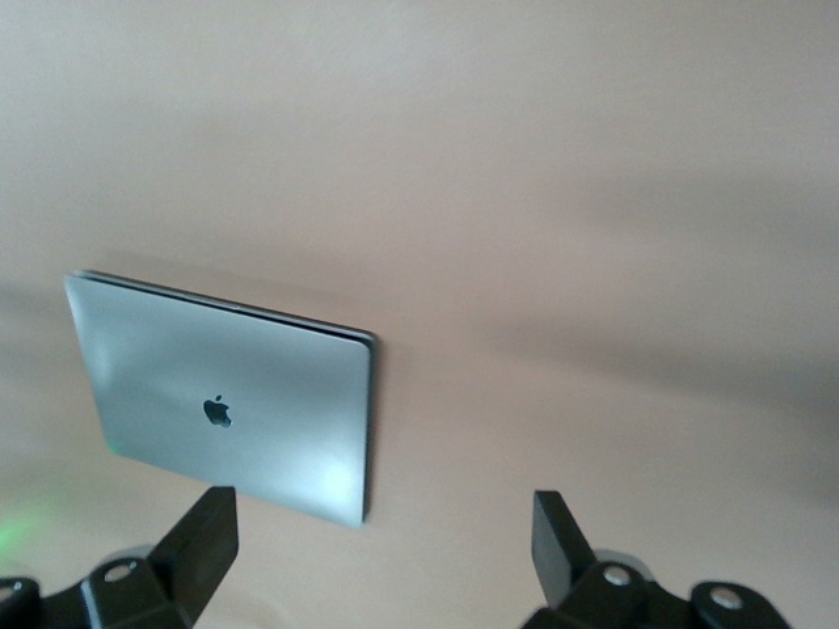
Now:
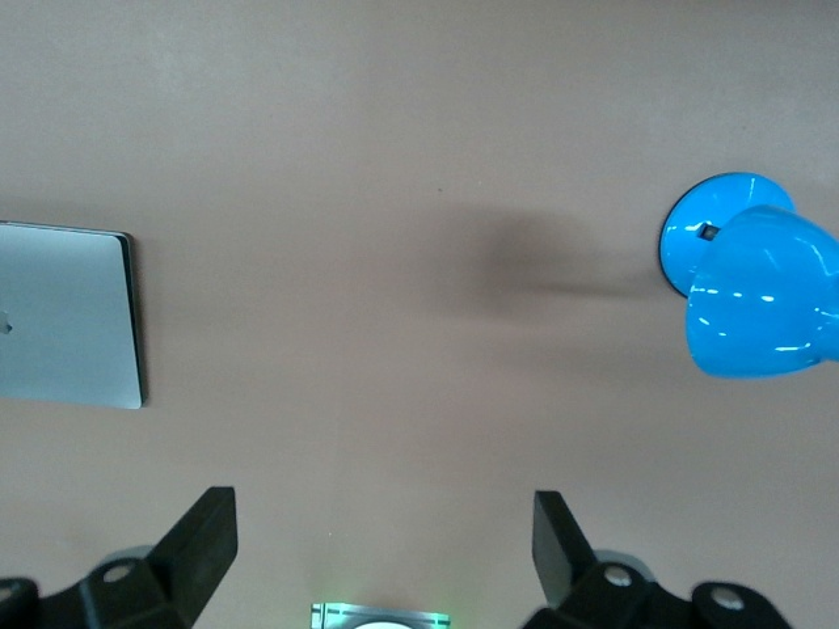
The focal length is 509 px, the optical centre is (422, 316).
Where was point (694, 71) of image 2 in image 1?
out of view
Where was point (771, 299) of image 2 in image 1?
out of view
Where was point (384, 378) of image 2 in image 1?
[694, 562]
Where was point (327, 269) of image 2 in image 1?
[646, 417]
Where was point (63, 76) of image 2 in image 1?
[325, 134]
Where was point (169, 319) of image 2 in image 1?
[412, 439]
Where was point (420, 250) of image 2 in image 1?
[808, 415]
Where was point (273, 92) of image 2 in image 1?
[622, 167]
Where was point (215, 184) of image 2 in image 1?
[506, 287]
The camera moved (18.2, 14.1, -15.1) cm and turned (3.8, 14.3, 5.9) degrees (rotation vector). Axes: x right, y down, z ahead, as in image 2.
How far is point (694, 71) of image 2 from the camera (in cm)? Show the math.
Same point in image 1: out of view, so can't triangulate
Depth ≈ 49.2 cm
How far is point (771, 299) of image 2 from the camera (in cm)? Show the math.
Same point in image 1: out of view, so can't triangulate
Depth ≈ 30.6 cm
